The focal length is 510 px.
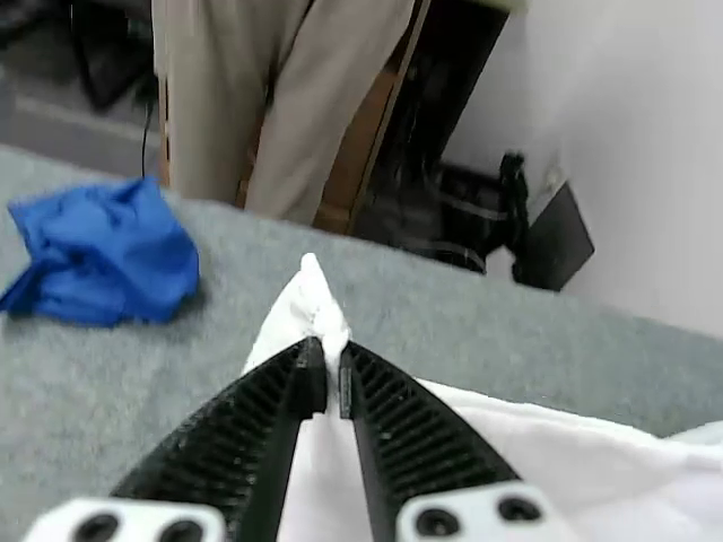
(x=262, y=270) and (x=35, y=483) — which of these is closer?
(x=35, y=483)

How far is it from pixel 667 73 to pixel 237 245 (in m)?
0.757

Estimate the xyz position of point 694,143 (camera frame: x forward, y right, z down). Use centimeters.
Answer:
(78.3, 52.5, -18.5)

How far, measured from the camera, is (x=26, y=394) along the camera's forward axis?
0.433 m

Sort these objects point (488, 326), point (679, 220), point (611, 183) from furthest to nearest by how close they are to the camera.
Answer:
point (611, 183) > point (679, 220) > point (488, 326)

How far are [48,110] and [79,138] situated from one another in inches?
6.35

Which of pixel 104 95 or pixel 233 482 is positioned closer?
pixel 233 482

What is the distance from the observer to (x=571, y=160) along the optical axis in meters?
1.103

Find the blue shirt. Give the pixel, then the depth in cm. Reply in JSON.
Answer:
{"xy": [102, 255], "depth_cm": 44.1}

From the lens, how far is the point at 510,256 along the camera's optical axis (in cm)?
131.9

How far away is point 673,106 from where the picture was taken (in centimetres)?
82.7

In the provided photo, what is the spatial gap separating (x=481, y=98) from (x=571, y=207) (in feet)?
1.317

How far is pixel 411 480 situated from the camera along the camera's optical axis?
8.5cm

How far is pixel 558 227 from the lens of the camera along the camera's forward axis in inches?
44.69

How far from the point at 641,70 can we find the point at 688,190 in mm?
257

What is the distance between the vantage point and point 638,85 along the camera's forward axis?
2.990 ft

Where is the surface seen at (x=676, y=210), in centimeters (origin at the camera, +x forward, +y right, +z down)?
(81.0, 51.4, -8.7)

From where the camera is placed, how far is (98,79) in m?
1.608

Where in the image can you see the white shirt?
(316, 300)
